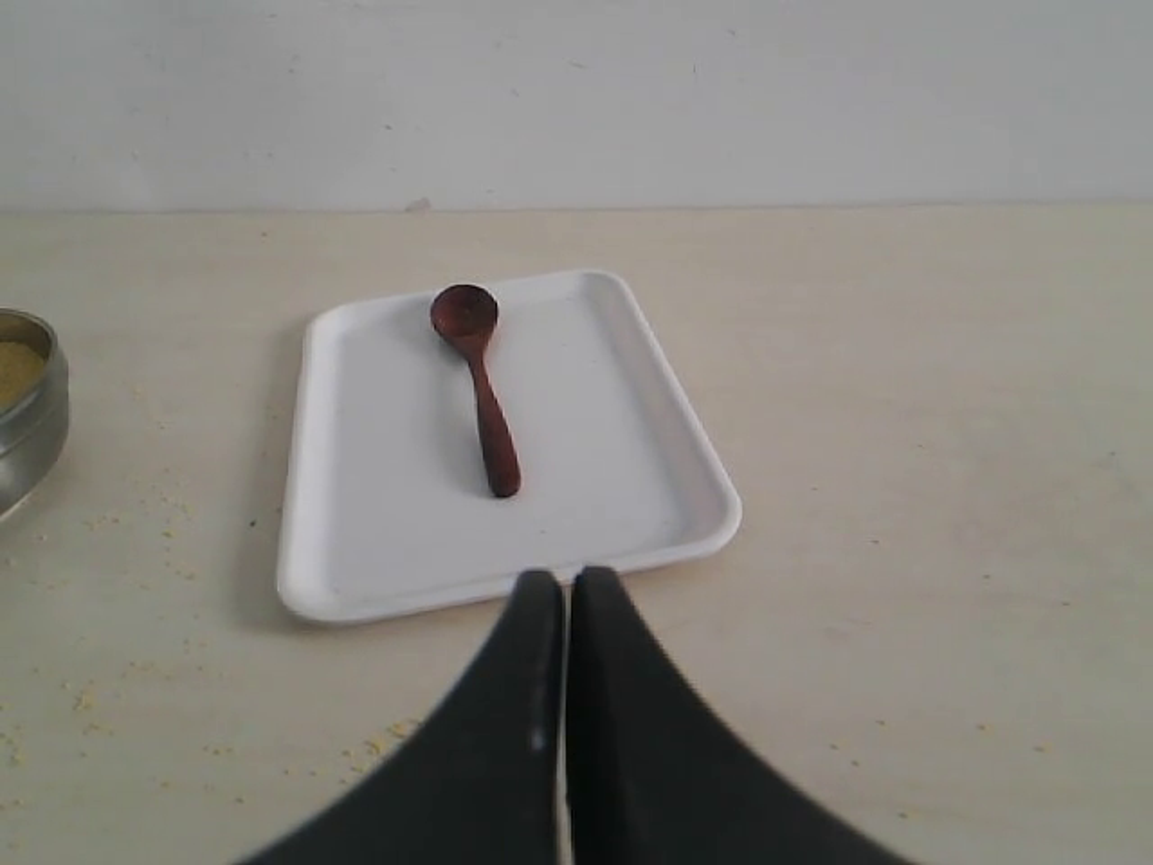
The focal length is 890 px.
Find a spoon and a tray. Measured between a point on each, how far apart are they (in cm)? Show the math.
Spoon: at (481, 382), depth ≈ 46.1 cm
Tray: at (613, 489), depth ≈ 40.4 cm
Offset in the image plane ≈ 8.2 cm
Depth offset = 46.1 - 40.4 = 5.7 cm
Distance = sqrt(offset in the image plane^2 + depth offset^2) = sqrt(8.2^2 + 5.7^2) = 10.0 cm
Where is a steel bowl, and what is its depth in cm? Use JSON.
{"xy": [27, 424], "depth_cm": 38.4}
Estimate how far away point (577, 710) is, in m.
0.097
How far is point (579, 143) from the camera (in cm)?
64.2
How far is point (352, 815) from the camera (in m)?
0.065
